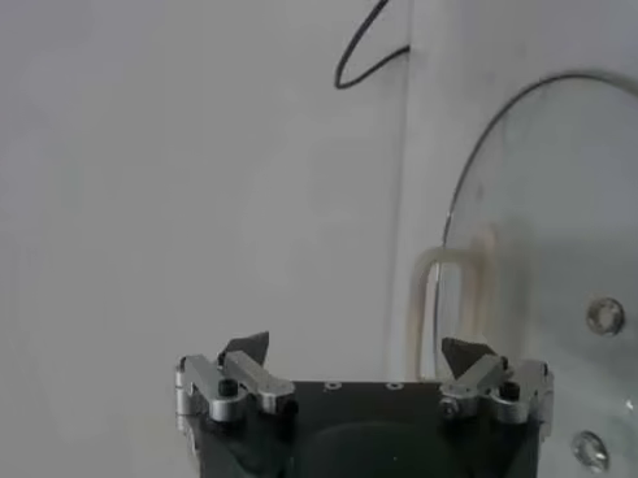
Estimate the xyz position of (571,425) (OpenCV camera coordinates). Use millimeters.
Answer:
(117, 87, 193)

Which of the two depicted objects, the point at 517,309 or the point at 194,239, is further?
the point at 194,239

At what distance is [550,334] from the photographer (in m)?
0.21

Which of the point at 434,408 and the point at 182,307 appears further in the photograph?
the point at 182,307

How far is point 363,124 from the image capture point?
0.58m

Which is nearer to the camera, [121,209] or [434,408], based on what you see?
[434,408]

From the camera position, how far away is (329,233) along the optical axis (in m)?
0.58

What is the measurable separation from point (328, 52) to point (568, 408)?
1.682ft

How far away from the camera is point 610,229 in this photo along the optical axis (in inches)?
7.04

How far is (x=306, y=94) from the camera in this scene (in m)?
0.57

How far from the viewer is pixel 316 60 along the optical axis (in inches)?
22.56

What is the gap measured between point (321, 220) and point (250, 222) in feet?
0.32

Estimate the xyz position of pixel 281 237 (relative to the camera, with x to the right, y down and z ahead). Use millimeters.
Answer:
(-50, -3, 582)

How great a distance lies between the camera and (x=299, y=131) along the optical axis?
0.58 metres

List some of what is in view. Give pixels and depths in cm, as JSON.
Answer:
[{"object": "lid", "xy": [593, 246], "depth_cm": 18.9}]

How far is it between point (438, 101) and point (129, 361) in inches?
19.99

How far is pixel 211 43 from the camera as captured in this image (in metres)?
0.56

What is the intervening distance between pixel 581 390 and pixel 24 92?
67.2 cm
